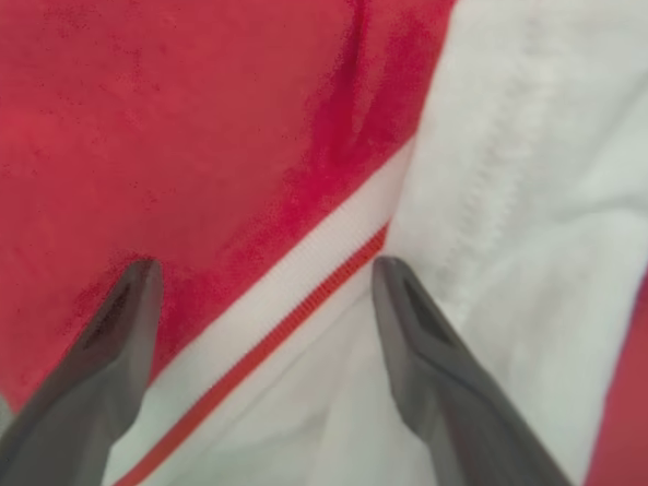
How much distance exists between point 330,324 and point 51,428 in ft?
0.190

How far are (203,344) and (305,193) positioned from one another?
0.038m

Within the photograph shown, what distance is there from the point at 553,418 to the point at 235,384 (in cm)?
5.8

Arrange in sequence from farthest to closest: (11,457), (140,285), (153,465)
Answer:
(153,465), (140,285), (11,457)

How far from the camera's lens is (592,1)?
0.092 m

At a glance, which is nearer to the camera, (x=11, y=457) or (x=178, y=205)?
(x=11, y=457)

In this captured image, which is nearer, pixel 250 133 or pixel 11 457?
pixel 11 457

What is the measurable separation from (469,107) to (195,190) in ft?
0.169

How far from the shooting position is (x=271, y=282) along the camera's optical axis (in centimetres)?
10.9

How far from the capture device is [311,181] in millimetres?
109

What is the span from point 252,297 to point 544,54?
0.068 m

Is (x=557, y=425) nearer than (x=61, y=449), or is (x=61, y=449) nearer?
(x=61, y=449)

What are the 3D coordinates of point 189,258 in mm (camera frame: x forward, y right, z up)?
(107, -28, -3)

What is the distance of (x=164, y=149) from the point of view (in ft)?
0.324

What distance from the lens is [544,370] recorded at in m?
0.096

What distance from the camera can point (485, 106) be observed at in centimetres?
9.3

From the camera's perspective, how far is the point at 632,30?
0.302 ft

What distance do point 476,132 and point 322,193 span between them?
0.031m

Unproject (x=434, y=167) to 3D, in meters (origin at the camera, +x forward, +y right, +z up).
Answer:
(0.097, 0.019, 0.013)

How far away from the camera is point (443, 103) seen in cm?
9.5

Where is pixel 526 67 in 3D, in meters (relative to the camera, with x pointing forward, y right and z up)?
(0.092, 0.033, 0.029)

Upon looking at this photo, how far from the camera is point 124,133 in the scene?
0.319ft

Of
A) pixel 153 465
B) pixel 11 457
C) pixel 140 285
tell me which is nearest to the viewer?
pixel 11 457
